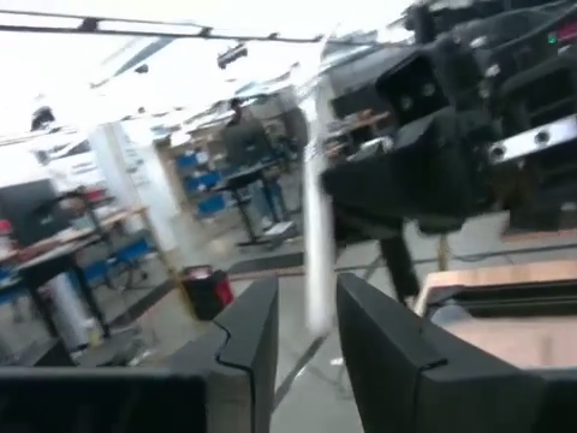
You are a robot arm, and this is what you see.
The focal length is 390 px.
- Please tell me the depth of the spot at (19, 315) as seen from the camera. A rough figure will do. Say it as you would aloud.
- Eleven feet
- Now find how far the spot at (284, 119) is from the spot at (274, 207). A rough figure will do. Say it as you would aloud.
- Four feet
- Of the two, the spot at (416, 243) and the spot at (224, 219), which one is farther back?
- The spot at (224, 219)
- Say how far the spot at (530, 178) is from the spot at (416, 243). A rough figure will do. Say it as you would aloud.
- Eleven feet
- How far back from the lens is the spot at (274, 207)? A rough figure will do. Say it as you would aloud.
- Sixteen feet
- How far back from the lens is the spot at (76, 342)? A rough figure will do. Say it as you would aloud.
- Ten feet
